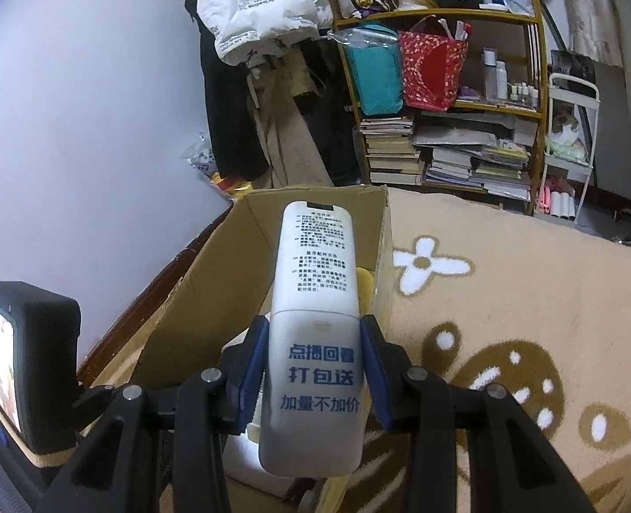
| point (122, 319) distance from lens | 36.9 in |
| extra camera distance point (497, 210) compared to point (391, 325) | 3.5 in |
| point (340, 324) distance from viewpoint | 4.2 in |
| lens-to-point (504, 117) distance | 26.7 in |
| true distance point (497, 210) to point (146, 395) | 17.2 in |
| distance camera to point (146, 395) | 2.6 in |
